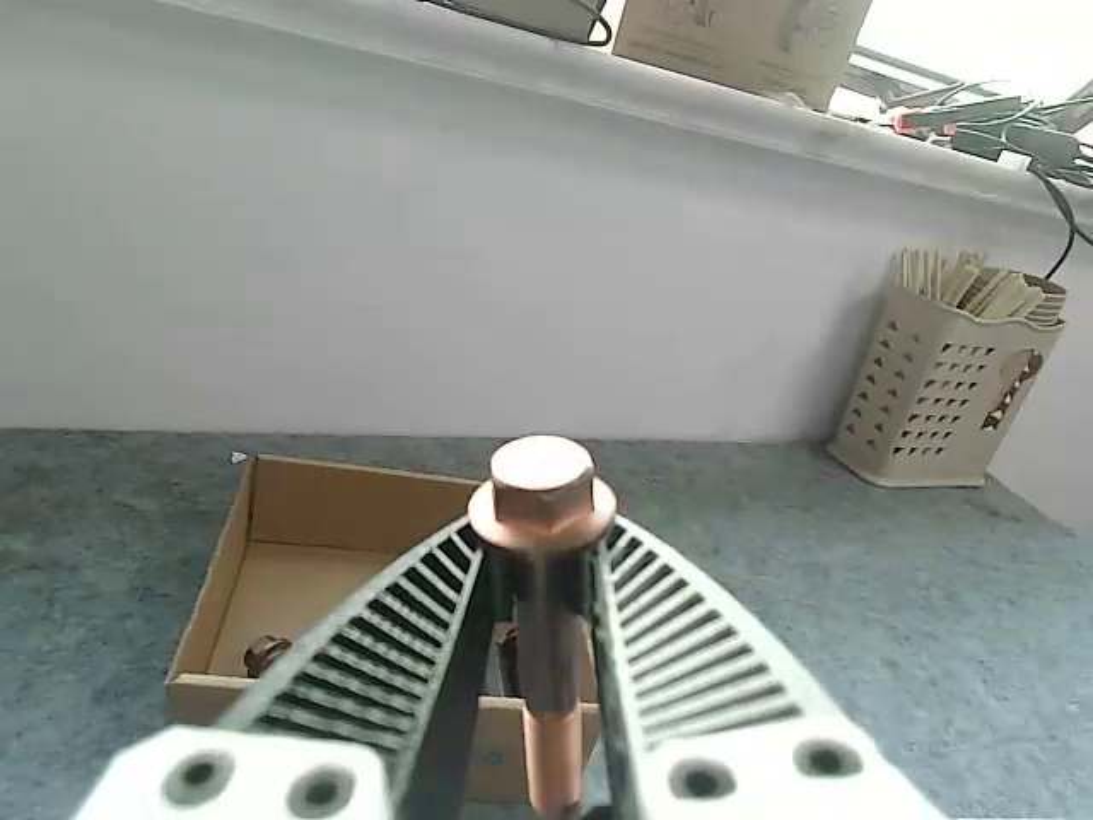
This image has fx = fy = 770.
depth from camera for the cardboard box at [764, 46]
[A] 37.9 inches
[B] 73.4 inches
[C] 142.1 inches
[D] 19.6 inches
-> D
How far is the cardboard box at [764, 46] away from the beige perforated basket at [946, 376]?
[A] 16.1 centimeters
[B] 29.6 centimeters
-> B
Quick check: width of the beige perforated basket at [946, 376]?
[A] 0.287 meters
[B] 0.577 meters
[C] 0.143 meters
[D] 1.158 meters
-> C
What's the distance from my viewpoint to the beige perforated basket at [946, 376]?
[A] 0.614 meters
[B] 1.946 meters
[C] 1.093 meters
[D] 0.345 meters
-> A
